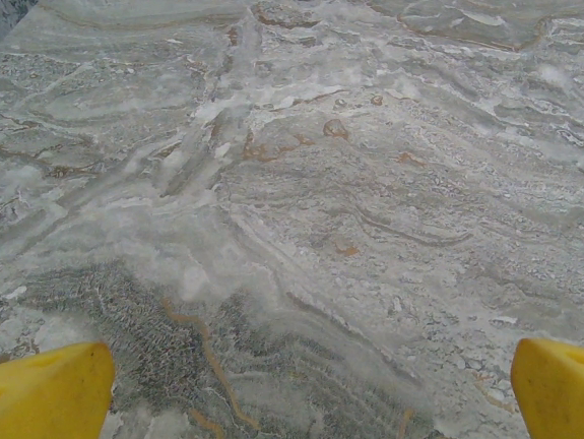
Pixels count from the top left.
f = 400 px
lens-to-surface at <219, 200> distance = 7.3 inches
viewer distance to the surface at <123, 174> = 7.8 inches
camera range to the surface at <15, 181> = 7.7 inches
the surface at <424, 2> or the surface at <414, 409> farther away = The surface at <424, 2>
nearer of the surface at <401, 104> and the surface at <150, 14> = The surface at <401, 104>
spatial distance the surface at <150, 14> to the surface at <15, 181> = 6.2 inches
